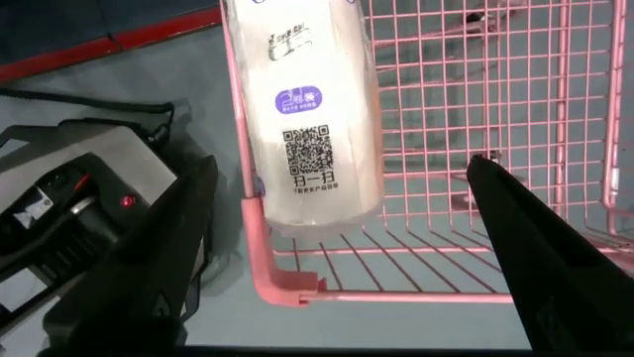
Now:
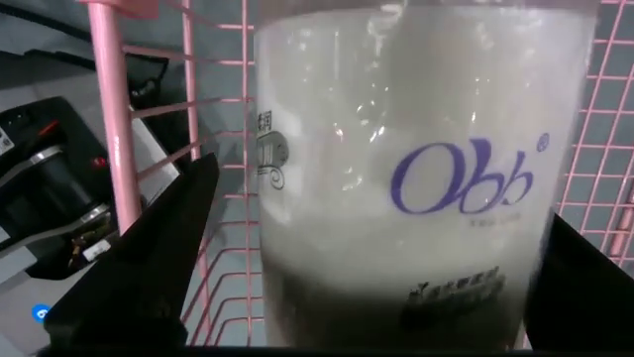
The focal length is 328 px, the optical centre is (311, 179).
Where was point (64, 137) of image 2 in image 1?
[96, 187]
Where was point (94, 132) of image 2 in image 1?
[121, 176]
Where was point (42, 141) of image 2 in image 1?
[76, 196]
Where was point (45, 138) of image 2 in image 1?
[78, 192]
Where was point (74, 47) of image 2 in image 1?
[93, 116]
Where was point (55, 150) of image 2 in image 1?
[89, 200]
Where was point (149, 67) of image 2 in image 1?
[158, 118]
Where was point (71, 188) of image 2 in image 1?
[105, 232]
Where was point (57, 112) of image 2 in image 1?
[90, 166]
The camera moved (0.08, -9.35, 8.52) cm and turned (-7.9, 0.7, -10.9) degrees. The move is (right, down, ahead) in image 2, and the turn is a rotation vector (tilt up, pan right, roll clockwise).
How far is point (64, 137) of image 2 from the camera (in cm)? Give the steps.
Match in image 1: (96, 187)
Lens distortion: small
With the camera's turn undone = (96, 187) rotated by (7.9, -0.7, 10.9) degrees = (94, 99)
Shift in y = 99 - 137 = -38 px
Pixels from centre = 99 - 179 = -80 px
Depth = (focal length * move down - pixels from centre * move ahead) / shift = (328 * (-9.35) - (-80) * 8.52) / (-38) = (-3066.8 - (-681.6)) / (-38) = -2385.2 / (-38) = 62.8 cm
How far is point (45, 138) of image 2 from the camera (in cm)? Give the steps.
Match in image 1: (78, 192)
Lens distortion: small
With the camera's turn undone = (78, 192) rotated by (7.9, -0.7, 10.9) degrees = (75, 101)
Shift in y = 101 - 138 = -37 px
Pixels from centre = 101 - 179 = -78 px
Depth = (focal length * move down - pixels from centre * move ahead) / shift = (328 * (-9.35) - (-78) * 8.52) / (-37) = (-3066.8 - (-664.56)) / (-37) = -2402.24 / (-37) = 64.9 cm
